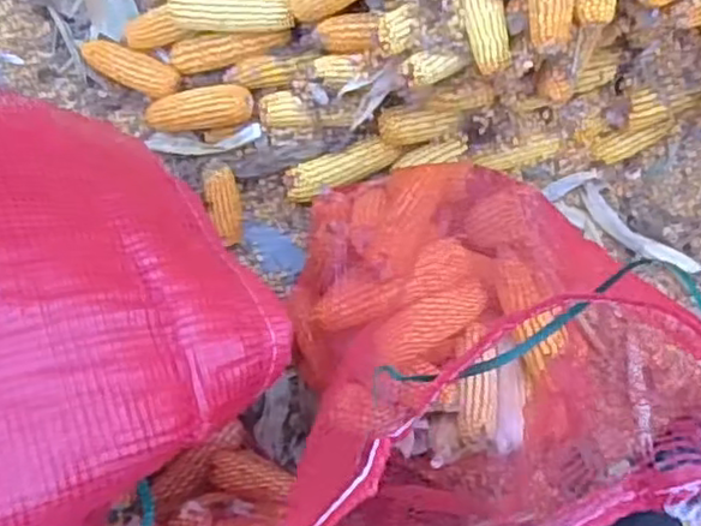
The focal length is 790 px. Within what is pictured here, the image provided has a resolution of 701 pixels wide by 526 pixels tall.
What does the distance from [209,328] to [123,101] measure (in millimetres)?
585

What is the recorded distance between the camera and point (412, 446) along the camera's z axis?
0.89 metres

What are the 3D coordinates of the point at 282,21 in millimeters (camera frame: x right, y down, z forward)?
(-83, -297, 962)

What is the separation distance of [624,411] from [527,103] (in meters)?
0.43

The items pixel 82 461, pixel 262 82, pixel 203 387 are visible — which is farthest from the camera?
pixel 262 82

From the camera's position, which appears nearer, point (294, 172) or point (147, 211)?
point (147, 211)

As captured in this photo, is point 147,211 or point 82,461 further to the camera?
point 147,211

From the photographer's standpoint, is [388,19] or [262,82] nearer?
[388,19]

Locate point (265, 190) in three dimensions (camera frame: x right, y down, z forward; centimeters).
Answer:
(-11.6, -10.1, 108.9)

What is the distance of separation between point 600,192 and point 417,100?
28.6 cm

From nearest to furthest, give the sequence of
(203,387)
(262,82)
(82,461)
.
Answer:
(82,461)
(203,387)
(262,82)

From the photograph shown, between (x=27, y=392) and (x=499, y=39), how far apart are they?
614mm

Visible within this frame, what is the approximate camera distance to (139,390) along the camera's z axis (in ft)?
1.78

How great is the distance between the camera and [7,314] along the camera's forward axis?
52.4 centimetres

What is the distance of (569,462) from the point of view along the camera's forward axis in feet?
3.56

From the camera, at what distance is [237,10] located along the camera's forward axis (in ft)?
3.15

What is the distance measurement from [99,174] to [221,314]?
173mm

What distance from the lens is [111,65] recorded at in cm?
103.5

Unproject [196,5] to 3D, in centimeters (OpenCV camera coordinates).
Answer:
(-18.9, -31.7, 96.3)

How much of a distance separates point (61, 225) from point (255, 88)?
47.5cm

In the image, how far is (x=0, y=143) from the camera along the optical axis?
627mm

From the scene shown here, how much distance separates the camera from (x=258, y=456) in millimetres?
1083

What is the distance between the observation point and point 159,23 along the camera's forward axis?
1.00 m
